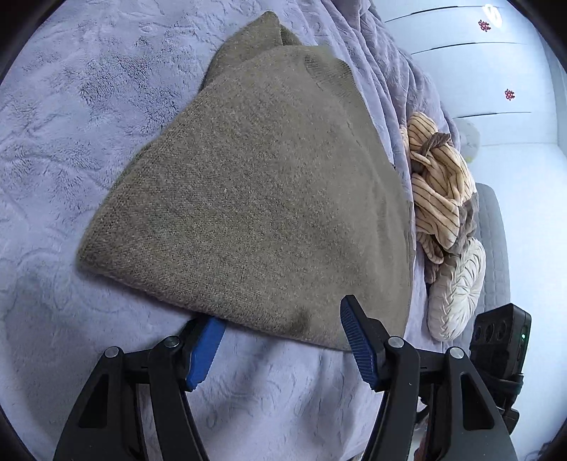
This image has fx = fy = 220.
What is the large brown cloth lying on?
A soft lavender blanket
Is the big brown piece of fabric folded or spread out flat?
The brown fabric is folded.
Between the folded olive-brown knit garment located at (262,199) and the spot at pixel (335,326), which is further from where the shot was taken?
the spot at pixel (335,326)
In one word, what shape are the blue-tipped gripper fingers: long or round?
Long
